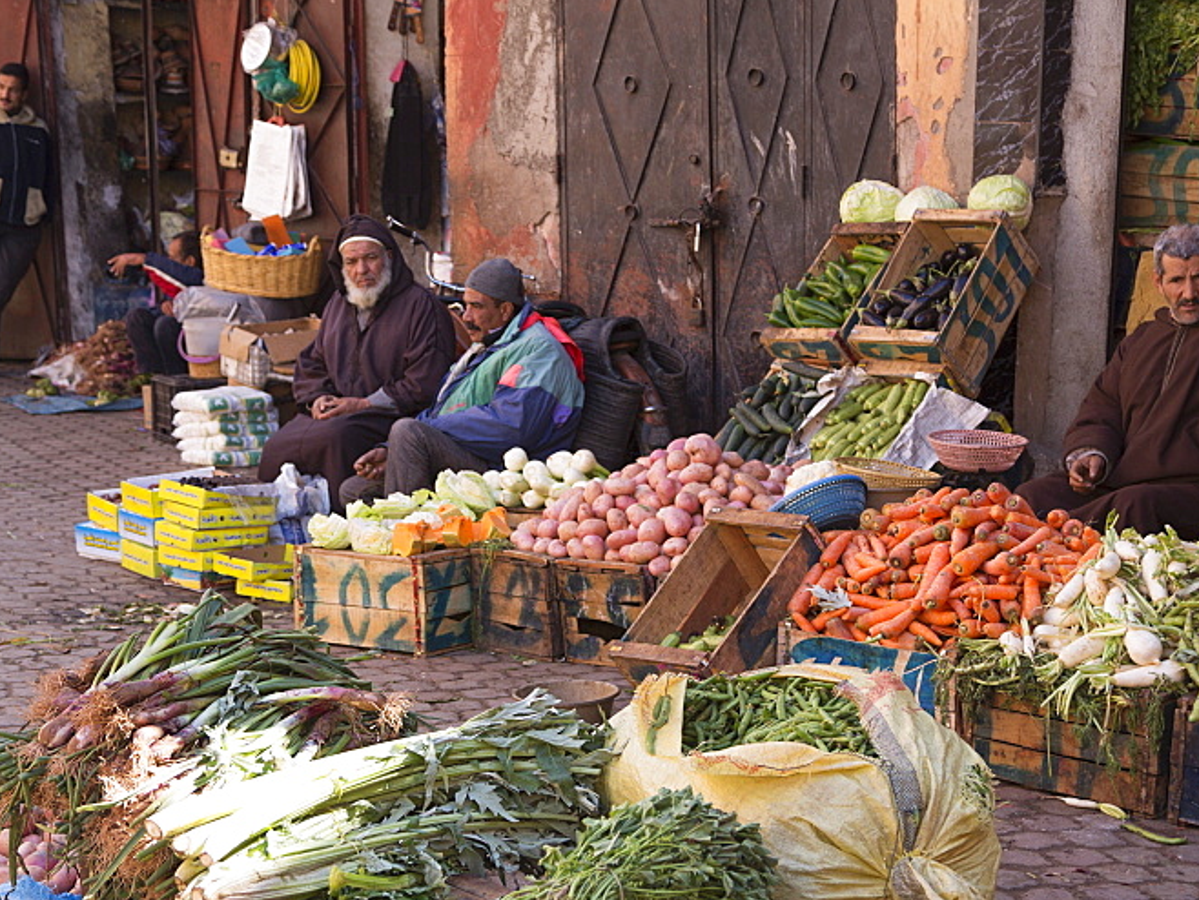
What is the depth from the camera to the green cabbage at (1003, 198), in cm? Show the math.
Edges: (970, 189), (1032, 210)
Physical size across the view ≈ 29.9 cm
Apparent size = sqrt((1032 - 970)^2 + (210 - 189)^2) = 65 px
Focal length ≈ 1900 px
Distance = focal length * physical size / apparent size = 1900 * 29.9 / 65 = 874.0 cm
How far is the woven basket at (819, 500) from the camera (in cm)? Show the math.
Edges: (771, 509), (866, 499)
Physical size across the view ≈ 37.7 cm
Apparent size = sqrt((866 - 771)^2 + (509 - 499)^2) = 96 px
Distance = focal length * physical size / apparent size = 1900 * 37.7 / 96 = 746.1 cm
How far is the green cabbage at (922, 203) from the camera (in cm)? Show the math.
Edges: (893, 217), (957, 200)
Physical size across the view ≈ 30.9 cm
Apparent size = sqrt((957 - 893)^2 + (217 - 200)^2) = 66 px
Distance = focal length * physical size / apparent size = 1900 * 30.9 / 66 = 889.5 cm
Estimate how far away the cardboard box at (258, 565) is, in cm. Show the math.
Edges: (211, 567), (293, 560)
Physical size across the view ≈ 38.0 cm
Apparent size = sqrt((293 - 211)^2 + (567 - 560)^2) = 82 px
Distance = focal length * physical size / apparent size = 1900 * 38.0 / 82 = 880.5 cm
